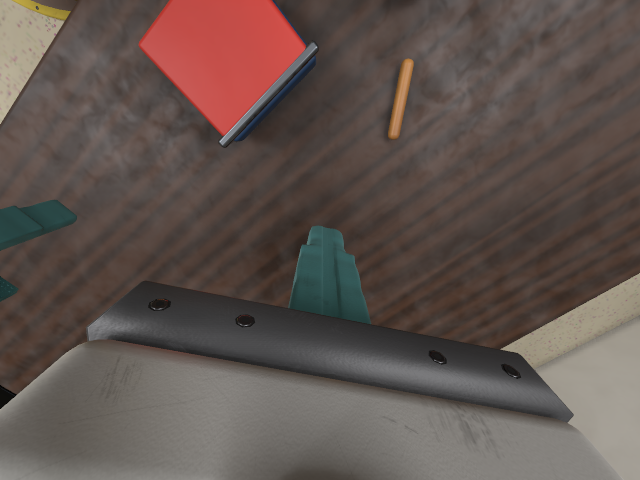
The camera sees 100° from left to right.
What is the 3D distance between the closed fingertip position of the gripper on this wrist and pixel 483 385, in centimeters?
13.1

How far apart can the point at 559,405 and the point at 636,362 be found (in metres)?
2.23

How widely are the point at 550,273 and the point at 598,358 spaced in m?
1.68

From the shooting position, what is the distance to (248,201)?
476mm

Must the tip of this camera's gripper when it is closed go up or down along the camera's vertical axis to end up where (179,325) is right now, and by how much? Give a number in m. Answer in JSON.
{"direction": "down", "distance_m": 0.017}

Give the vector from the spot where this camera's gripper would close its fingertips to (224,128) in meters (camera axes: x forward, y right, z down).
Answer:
(0.138, -0.117, -0.137)

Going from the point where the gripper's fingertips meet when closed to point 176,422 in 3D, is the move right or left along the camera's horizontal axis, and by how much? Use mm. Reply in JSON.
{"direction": "left", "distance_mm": 24}

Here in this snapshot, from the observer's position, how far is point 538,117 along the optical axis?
0.42m

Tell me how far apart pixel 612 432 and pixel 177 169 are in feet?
7.12

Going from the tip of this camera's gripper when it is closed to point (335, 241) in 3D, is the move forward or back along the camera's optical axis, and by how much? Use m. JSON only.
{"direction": "back", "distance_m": 0.026}

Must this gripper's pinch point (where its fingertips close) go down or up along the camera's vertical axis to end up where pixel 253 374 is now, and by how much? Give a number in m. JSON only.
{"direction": "down", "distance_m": 0.024}

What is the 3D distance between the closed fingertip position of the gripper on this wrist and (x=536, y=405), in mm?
137

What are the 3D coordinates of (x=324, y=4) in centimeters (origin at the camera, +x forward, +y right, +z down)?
(37.1, 0.6, -32.5)

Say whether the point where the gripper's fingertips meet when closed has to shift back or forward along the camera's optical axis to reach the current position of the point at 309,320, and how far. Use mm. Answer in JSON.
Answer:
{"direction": "back", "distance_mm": 114}

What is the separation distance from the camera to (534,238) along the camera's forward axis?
49.6cm

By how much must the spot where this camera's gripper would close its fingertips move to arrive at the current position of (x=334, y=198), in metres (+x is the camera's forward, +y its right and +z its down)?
(0.287, 0.023, -0.075)

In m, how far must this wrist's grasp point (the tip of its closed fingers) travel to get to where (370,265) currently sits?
0.35

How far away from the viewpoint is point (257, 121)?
0.38 meters

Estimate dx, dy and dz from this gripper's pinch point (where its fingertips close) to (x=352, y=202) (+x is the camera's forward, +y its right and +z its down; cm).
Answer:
(28.9, 5.5, -6.9)

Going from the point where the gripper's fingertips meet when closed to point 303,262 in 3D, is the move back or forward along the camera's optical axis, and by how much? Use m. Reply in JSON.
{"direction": "back", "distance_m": 0.061}
